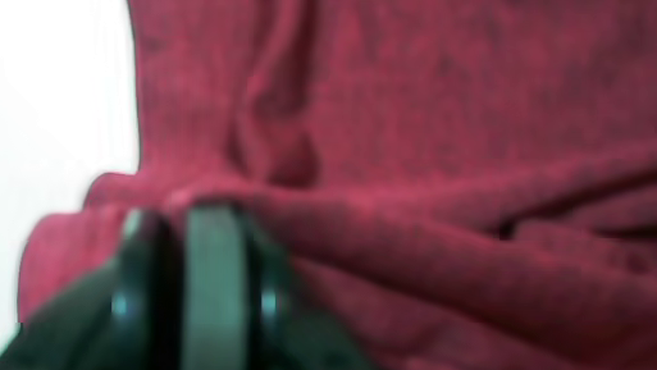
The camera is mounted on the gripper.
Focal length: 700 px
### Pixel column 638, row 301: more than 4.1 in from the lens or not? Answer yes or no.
Yes.

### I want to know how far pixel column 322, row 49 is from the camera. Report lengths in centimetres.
20.4

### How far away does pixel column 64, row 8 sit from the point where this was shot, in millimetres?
235

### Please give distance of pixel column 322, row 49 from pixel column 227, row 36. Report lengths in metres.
0.027

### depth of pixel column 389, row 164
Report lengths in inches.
7.7

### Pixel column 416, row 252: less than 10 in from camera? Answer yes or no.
Yes.

